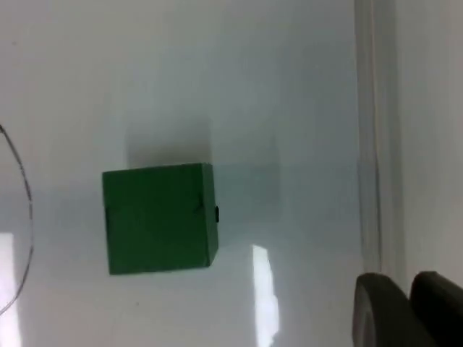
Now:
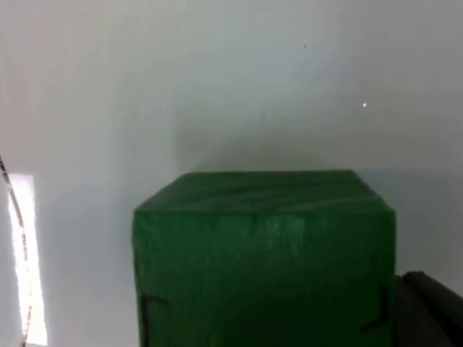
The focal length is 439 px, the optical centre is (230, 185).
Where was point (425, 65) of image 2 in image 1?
[235, 106]
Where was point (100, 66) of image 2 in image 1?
[80, 111]
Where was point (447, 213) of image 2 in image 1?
[252, 176]
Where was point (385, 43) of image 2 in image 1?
[216, 97]
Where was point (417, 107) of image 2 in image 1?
[233, 125]
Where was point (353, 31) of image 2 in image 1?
[201, 92]
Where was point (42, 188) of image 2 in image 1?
[48, 176]
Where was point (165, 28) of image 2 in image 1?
[113, 92]
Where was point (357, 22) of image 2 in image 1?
[203, 87]
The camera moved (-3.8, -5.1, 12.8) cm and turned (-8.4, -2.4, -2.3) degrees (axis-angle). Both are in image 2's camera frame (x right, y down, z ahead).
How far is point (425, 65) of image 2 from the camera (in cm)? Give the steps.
Same point in image 1: (235, 106)
Lens distortion: small
Corrected for the turn = (235, 106) rotated by (8.4, 2.4, 2.3) degrees = (259, 38)
Shift in x = 259 - 425 = -166 px
Pixels from centre = 259 - 230 = 29 px
Depth = (focal length × move right - pixels from centre × move ahead) / shift = (439 × (-3.8) - 29 × 12.8) / (-166) = (-1668.2 - 371.2) / (-166) = -2039.4 / (-166) = 12.3 cm
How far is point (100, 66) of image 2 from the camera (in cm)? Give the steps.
Same point in image 1: (80, 111)
Lens distortion: small
Corrected for the turn = (80, 111) rotated by (8.4, 2.4, 2.3) degrees = (100, 38)
Shift in y = 38 - 66 = -28 px
Pixels from centre = 38 - 185 = -147 px
Depth = (focal length × move down - pixels from centre × move ahead) / shift = (439 × (-5.1) - (-147) × 12.8) / (-28) = (-2238.9 - (-1881.6)) / (-28) = -357.3 / (-28) = 12.8 cm
